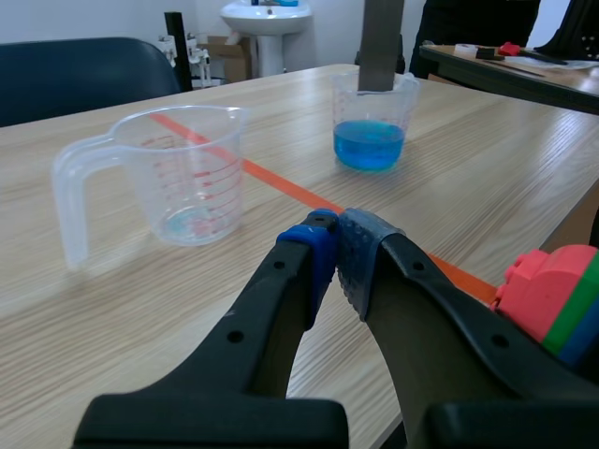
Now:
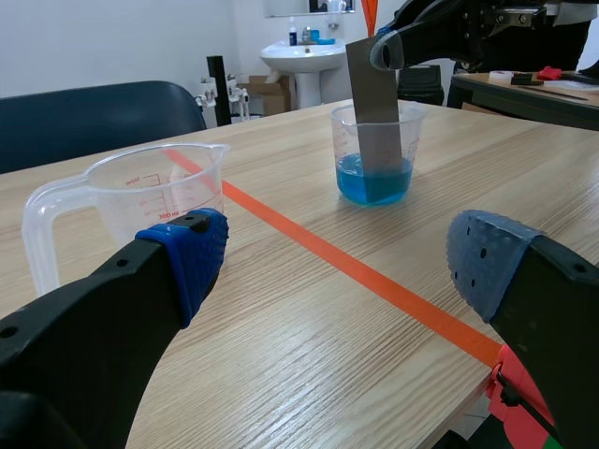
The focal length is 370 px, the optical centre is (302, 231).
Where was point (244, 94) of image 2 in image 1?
[205, 55]
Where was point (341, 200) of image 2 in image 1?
[337, 165]
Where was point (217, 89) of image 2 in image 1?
[176, 49]
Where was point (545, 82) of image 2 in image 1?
[505, 58]
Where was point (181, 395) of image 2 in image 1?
hidden
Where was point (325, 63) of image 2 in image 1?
[288, 26]
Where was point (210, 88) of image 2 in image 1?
[168, 47]
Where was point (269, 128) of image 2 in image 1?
[250, 93]
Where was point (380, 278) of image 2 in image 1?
hidden
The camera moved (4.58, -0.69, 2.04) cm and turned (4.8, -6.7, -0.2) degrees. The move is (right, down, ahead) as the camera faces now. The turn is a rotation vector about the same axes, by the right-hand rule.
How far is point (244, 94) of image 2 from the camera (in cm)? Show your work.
In image 1: (205, 55)
Lens distortion: small
Corrected for the turn = (205, 55) rotated by (-4.8, 6.7, 0.2) degrees = (253, 95)
Shift in x = 253 - 244 = 9 px, too small to triangulate
Depth: about 215.8 cm
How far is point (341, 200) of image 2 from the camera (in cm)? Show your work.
In image 1: (337, 165)
Lens distortion: small
Corrected for the turn = (337, 165) rotated by (-4.8, 6.7, 0.2) degrees = (381, 196)
Shift in x = 381 - 341 = 40 px
Pixels from centre = 381 - 302 = 79 px
Depth = (focal length * move right - pixels from centre * move ahead) / shift = (370 * 4.58 - 79 * 2.04) / 40 = (1694.6 - 161.16) / 40 = 1533.44 / 40 = 38.3 cm
